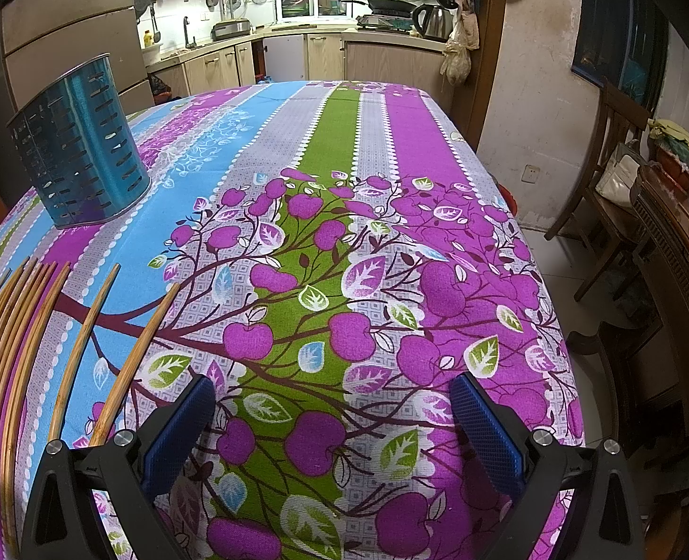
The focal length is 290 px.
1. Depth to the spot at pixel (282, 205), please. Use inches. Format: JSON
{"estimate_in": 7.0}
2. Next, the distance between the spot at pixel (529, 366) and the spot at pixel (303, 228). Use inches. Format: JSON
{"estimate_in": 5.6}
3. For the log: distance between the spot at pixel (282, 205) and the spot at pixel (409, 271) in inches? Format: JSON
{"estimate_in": 3.5}
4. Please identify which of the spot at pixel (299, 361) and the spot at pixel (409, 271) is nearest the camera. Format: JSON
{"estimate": "spot at pixel (299, 361)"}
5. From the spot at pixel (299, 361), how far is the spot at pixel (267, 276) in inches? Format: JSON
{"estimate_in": 2.0}
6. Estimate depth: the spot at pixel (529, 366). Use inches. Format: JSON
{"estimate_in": 4.5}
